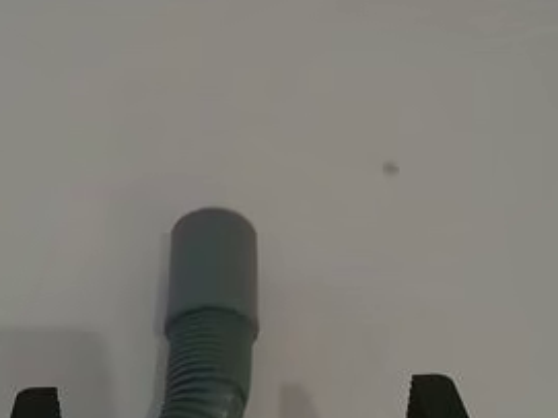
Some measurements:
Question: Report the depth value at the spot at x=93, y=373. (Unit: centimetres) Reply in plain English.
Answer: Looking through the camera, the spot at x=93, y=373 is about 23.7 centimetres away.

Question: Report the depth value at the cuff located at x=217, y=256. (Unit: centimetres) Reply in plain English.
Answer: Looking through the camera, the cuff located at x=217, y=256 is about 24.4 centimetres away.

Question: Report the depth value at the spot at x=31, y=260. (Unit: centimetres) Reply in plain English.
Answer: Looking through the camera, the spot at x=31, y=260 is about 27.0 centimetres away.

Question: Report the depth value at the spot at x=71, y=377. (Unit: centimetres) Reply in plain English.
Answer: Looking through the camera, the spot at x=71, y=377 is about 23.5 centimetres away.

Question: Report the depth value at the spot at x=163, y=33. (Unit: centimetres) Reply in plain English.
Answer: Looking through the camera, the spot at x=163, y=33 is about 37.0 centimetres away.

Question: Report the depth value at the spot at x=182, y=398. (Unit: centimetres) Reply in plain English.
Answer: Looking through the camera, the spot at x=182, y=398 is about 20.5 centimetres away.

